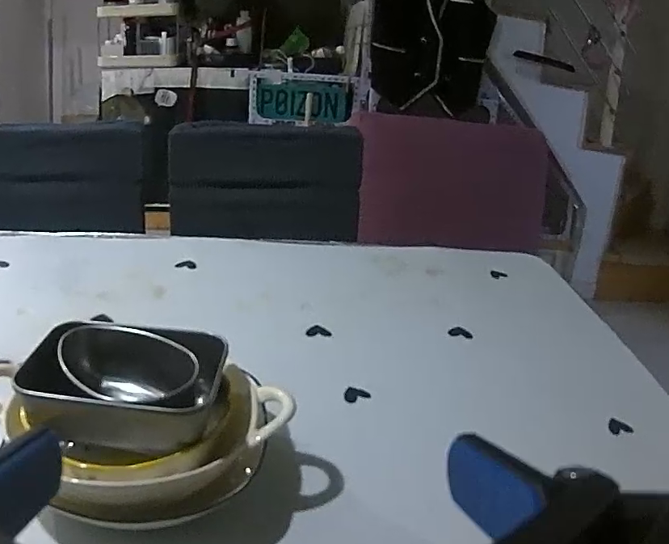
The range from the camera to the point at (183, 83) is 2.2 m.
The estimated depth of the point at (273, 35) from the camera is 2.4 m.
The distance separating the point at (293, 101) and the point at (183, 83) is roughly 0.4 m.
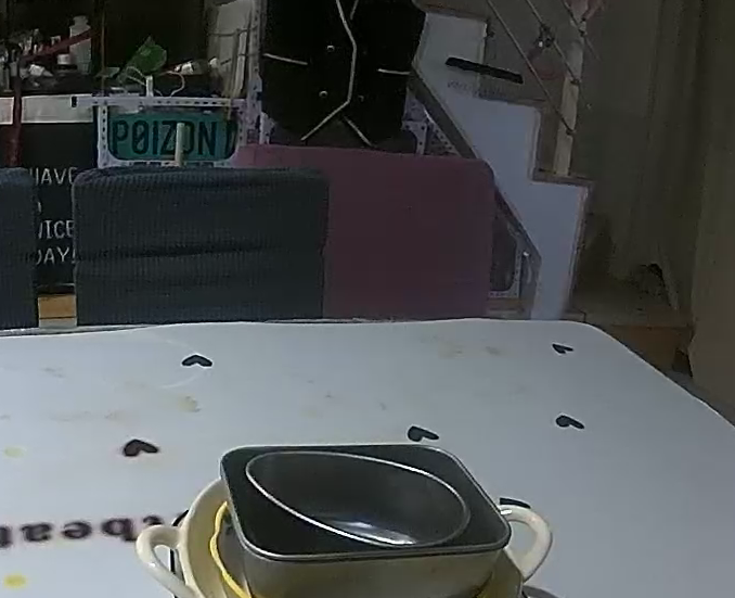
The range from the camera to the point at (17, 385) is 0.7 m.
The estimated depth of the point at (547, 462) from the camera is 0.7 m.
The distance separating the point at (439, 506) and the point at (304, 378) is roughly 0.4 m.
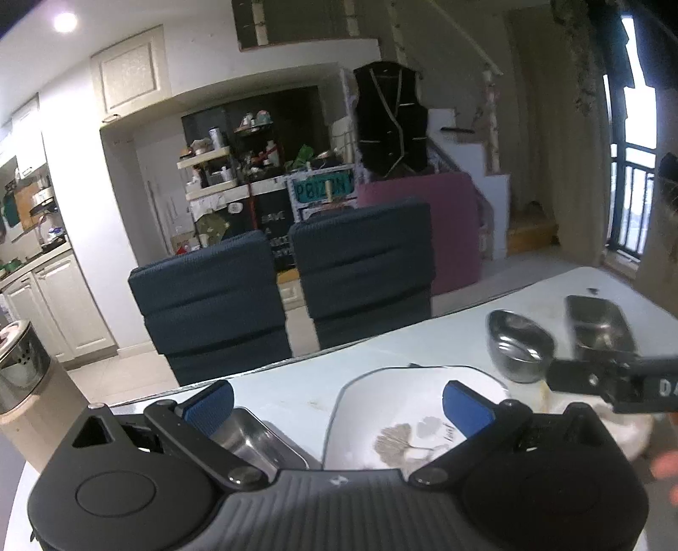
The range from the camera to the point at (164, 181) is 1.9 m.
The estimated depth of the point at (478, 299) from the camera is 1.9 m.
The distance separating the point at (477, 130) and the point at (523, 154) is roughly 0.9 m.
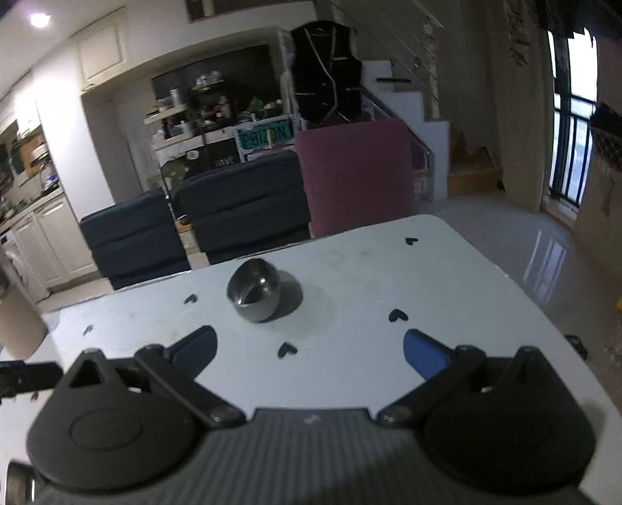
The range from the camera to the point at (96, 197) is 1.7 m.
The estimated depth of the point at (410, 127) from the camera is 1.9 m.
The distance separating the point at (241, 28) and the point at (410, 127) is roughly 1.4 m.
